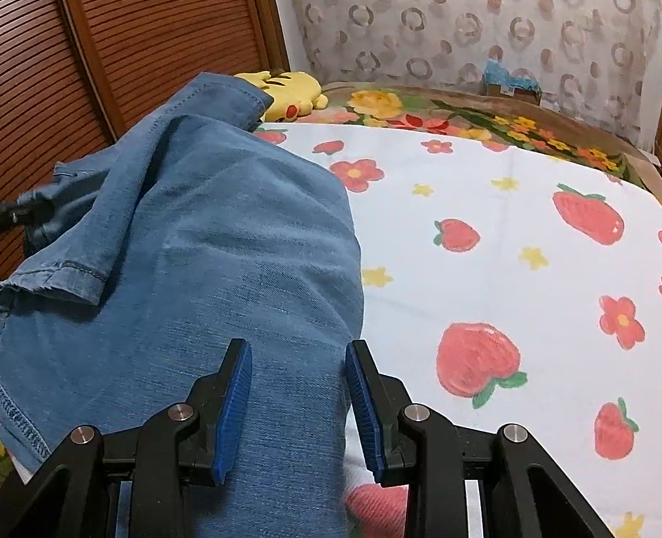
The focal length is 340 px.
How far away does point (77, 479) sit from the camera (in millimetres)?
50

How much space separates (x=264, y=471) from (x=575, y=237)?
0.297 metres

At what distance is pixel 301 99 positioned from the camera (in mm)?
1097

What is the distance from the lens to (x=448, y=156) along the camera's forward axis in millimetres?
354

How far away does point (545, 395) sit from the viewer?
0.535 feet

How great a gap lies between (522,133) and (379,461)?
1.261m

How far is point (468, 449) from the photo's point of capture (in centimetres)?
7.6

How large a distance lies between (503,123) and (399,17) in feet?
3.632

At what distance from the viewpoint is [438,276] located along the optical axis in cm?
23.0

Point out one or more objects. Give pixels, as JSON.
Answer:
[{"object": "slatted wooden wardrobe", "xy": [28, 45]}]

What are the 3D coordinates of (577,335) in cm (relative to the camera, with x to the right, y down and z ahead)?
(16.9, 4.4, 18.9)

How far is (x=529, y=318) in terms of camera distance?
0.201 m

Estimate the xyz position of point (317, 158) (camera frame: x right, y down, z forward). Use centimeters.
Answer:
(-1.3, -12.2, 37.4)

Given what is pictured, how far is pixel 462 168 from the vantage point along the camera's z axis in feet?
1.100

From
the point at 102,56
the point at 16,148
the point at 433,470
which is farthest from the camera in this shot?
the point at 102,56

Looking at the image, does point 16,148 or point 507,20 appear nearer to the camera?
point 16,148

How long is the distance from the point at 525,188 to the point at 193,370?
33.2 cm

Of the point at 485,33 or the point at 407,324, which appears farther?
the point at 485,33
